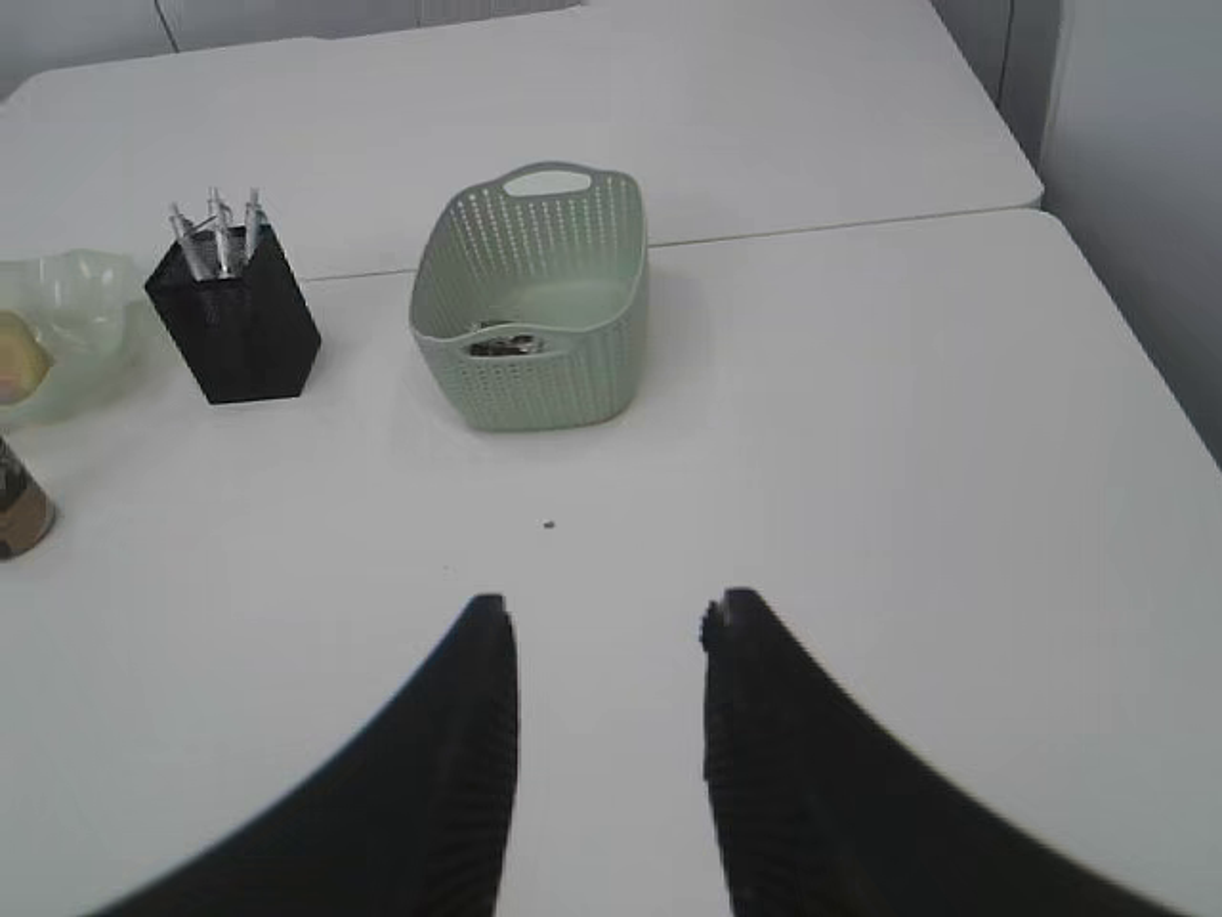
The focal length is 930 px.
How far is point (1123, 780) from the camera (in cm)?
41.9
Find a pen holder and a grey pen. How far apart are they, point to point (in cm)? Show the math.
Pen holder: at (243, 333), depth ≈ 66.8 cm
Grey pen: at (184, 230), depth ≈ 69.0 cm
Gap in the image plane ≈ 9.3 cm
Depth gap = 69.0 − 66.8 = 2.2 cm
Total distance = √(gap in the image plane² + depth gap²) = √(9.3² + 2.2²) = 9.6 cm
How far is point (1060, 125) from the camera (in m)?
0.823
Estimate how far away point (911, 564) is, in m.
0.520
